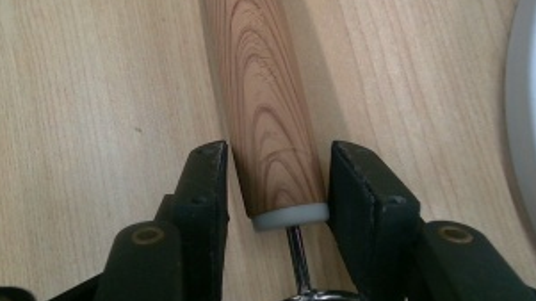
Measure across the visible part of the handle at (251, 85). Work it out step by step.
Real size ≈ 2.3 cm
Edges: (222, 92), (299, 76)
Apparent size = √((299 − 222)² + (92 − 76)²) = 79 px
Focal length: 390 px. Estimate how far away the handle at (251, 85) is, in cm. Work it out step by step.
Depth = focal length × real size ÷ apparent size = 390 × 2.3 ÷ 79 = 11.4 cm
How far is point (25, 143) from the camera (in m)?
0.134
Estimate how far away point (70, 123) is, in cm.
13.2
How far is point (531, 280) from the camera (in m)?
0.106
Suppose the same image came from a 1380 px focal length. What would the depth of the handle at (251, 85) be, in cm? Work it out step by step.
Depth = focal length × real size ÷ apparent size = 1380 × 2.3 ÷ 79 = 40.2 cm
